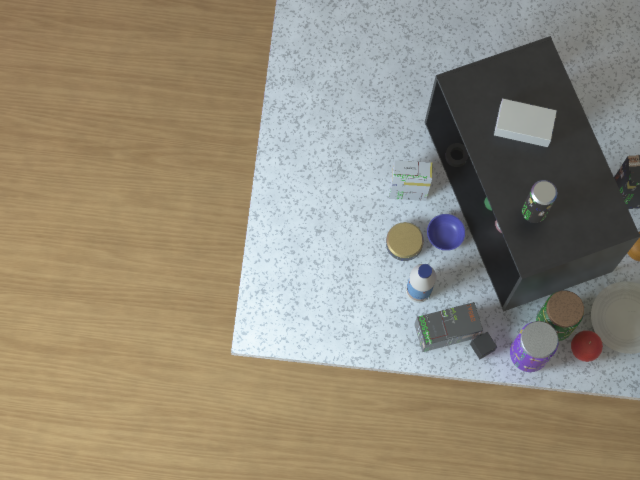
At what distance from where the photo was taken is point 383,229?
11.353 ft

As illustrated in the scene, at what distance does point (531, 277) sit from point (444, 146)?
1.602 ft

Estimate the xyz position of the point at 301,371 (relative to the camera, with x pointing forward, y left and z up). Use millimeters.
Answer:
(4129, 51, -361)

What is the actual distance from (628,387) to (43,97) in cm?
192.5

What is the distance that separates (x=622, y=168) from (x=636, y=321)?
0.349 m

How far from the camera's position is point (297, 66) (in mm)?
3570

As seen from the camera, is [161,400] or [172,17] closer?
[161,400]

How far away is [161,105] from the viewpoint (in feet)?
14.242

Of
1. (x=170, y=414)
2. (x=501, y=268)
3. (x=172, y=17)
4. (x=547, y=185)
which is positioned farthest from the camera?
(x=172, y=17)

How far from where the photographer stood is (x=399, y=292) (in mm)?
3419

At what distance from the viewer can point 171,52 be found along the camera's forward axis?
172.76 inches

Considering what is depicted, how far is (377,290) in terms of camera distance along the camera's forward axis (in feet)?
11.218

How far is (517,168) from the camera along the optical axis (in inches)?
126.12

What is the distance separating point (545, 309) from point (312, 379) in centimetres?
101.0

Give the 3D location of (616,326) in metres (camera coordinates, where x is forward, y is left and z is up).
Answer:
(3.402, -0.670, -0.195)

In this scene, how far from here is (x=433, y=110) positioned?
135.87 inches

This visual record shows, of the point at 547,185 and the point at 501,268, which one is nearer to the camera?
the point at 547,185

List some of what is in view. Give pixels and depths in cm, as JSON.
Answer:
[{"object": "jar", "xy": [562, 312], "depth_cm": 326.6}, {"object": "cube", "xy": [483, 345], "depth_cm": 334.6}]
